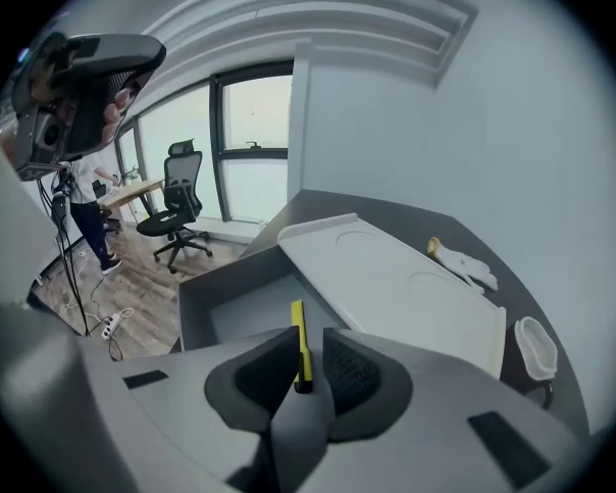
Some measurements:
<question>Using depth, how far is the box at 200,294 from point 222,297? Use a full sentence.</question>
<answer>A string stretched from the box at 200,294 to point 222,297 would measure 3.0 centimetres.</answer>
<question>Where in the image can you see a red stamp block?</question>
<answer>I'd need a view that shows the red stamp block, and this one doesn't.</answer>
